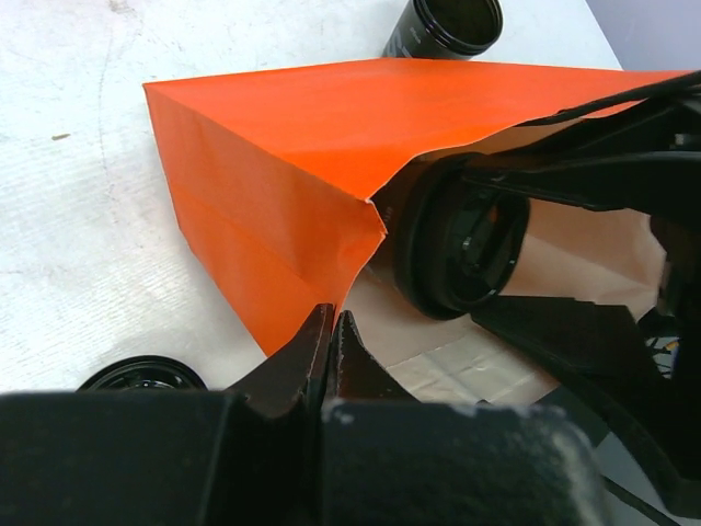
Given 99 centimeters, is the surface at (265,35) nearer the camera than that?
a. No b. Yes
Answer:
b
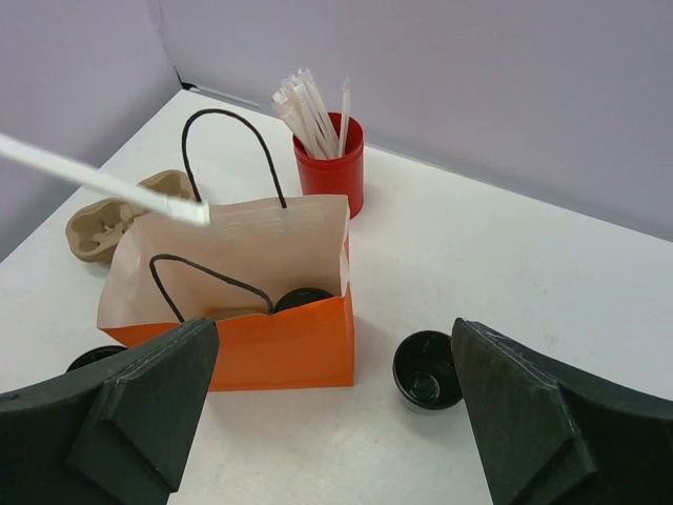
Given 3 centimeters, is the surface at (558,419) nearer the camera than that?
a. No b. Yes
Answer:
a
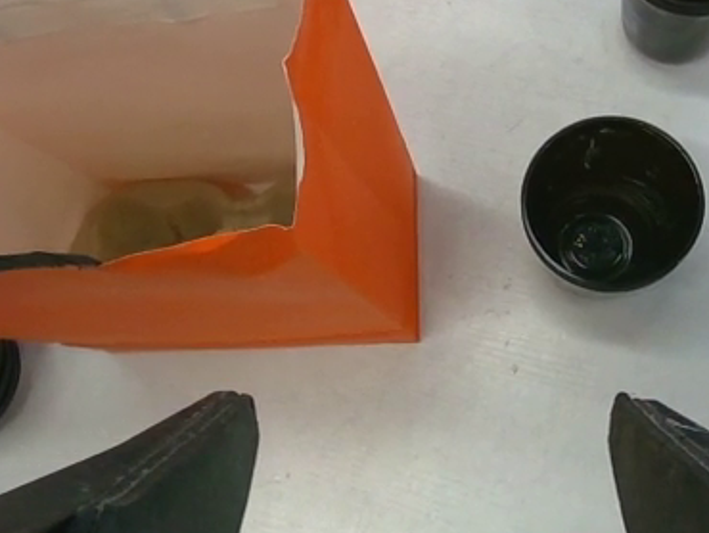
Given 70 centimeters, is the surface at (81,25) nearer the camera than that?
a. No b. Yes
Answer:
b
